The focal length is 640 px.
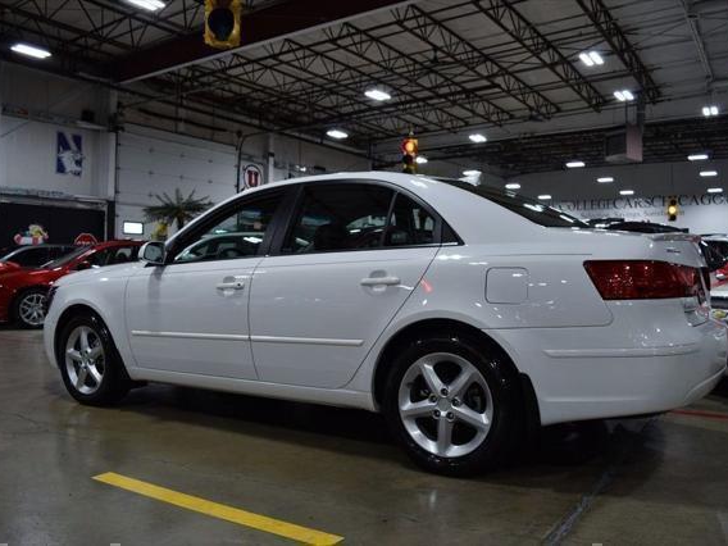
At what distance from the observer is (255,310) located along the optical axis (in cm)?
351

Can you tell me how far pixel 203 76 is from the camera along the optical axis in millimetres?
19353

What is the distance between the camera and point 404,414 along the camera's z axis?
3024 mm

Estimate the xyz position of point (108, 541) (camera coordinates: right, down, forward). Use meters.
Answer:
(-0.93, 0.98, 2.33)

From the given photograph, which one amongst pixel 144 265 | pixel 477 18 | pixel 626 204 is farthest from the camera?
pixel 626 204

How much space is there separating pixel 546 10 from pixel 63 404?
14.1 m

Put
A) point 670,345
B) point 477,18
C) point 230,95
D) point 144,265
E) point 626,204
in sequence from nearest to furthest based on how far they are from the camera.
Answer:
point 670,345 < point 144,265 < point 477,18 < point 230,95 < point 626,204

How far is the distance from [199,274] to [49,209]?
16.8m

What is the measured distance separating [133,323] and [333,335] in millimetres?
1640

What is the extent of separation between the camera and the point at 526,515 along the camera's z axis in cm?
249

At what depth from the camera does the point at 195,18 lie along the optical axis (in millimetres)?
15210

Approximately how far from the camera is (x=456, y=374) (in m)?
2.99

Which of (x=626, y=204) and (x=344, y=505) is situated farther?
(x=626, y=204)

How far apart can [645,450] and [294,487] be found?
1.90 m

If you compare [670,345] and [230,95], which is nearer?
[670,345]

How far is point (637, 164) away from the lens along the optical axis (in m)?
33.3

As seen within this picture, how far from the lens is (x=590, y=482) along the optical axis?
9.41 ft

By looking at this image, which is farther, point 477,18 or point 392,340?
point 477,18

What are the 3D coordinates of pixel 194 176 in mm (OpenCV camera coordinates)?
(-6074, -3463, 22878)

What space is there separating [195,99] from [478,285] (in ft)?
70.3

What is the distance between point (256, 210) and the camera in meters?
3.87

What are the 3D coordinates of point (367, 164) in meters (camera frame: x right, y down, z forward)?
(0.16, -5.23, 30.71)

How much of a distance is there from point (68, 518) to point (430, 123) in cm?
2516
